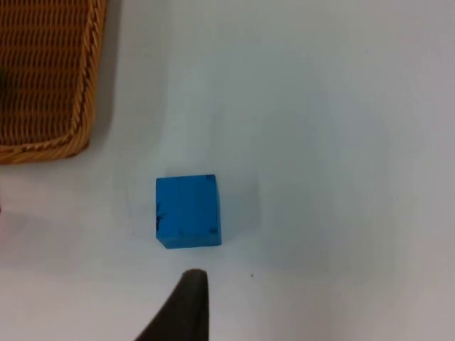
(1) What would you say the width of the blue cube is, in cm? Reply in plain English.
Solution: The true width of the blue cube is 5.0 centimeters.
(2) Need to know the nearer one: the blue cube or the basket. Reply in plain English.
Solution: Of the blue cube and the basket, the camera is closer to the blue cube.
